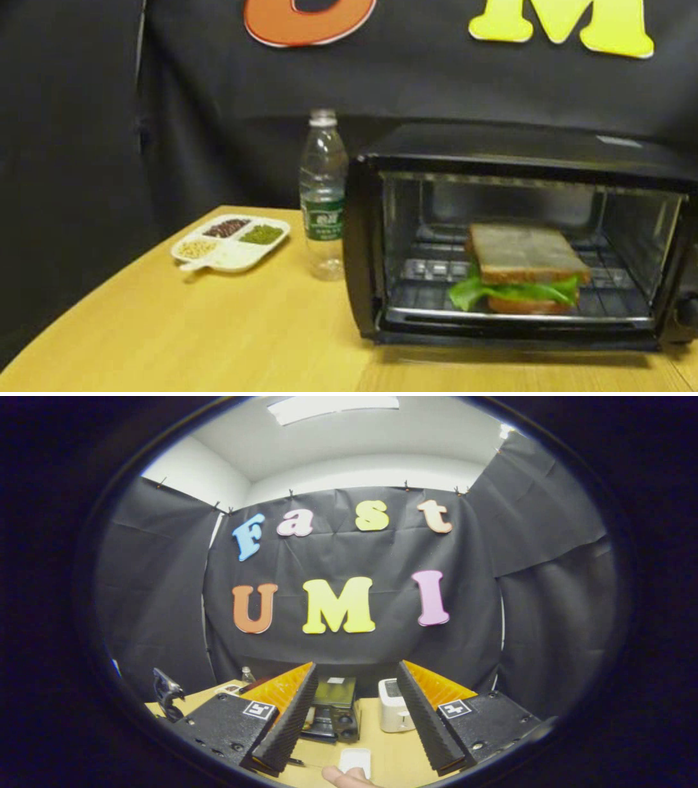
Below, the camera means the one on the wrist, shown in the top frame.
viewer distance to the surface at (519,58): 0.612 m
the surface at (246,36) camera range: 0.726 m
depth order the surface at (224,54) vs the surface at (325,292) - farther: the surface at (224,54)
